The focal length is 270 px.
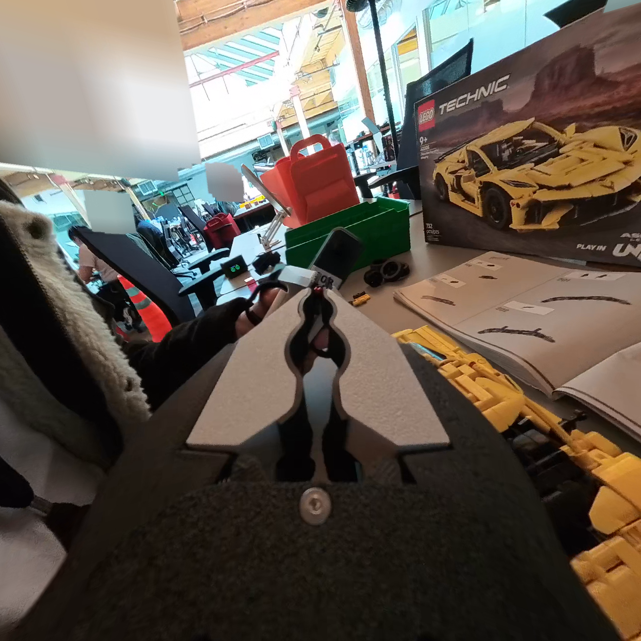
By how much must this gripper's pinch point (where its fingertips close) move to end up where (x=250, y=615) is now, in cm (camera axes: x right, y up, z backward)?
(-0.9, -5.7, 11.4)

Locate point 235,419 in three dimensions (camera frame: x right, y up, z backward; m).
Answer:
(-0.022, -0.026, -0.070)

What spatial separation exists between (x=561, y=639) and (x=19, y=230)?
1.065ft

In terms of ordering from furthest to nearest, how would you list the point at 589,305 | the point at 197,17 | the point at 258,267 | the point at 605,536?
the point at 197,17, the point at 258,267, the point at 589,305, the point at 605,536

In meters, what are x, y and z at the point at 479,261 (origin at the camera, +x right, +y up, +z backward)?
(0.270, 0.100, -0.455)

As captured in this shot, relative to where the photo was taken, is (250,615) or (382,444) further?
(382,444)

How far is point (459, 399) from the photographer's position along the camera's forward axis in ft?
0.245

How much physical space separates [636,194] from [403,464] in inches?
17.38

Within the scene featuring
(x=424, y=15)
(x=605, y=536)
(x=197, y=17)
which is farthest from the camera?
(x=424, y=15)

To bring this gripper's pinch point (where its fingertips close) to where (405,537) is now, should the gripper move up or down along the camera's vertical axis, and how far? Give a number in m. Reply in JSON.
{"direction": "down", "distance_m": 0.052}

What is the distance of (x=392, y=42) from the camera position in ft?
15.675

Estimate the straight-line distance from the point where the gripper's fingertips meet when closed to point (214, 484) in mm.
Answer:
110

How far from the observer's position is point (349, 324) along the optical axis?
0.347 ft

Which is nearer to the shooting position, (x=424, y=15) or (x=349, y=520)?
(x=349, y=520)

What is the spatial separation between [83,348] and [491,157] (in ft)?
1.852

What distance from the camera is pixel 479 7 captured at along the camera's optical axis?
3769 millimetres

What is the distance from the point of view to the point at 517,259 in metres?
0.422

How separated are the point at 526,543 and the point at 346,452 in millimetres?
215

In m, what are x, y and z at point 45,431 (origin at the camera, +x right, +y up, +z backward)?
(-0.217, -0.087, -0.213)

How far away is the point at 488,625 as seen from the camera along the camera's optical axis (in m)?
0.037

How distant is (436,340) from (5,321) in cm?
34.2

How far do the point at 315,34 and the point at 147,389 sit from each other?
260.21 inches

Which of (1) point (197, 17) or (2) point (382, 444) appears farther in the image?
(1) point (197, 17)

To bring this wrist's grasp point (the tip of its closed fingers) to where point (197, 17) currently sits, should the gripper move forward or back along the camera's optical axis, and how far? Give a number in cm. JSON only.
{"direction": "forward", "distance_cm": 337.7}

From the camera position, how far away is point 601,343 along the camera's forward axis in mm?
240

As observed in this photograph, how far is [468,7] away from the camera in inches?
152.88

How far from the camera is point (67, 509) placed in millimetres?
200
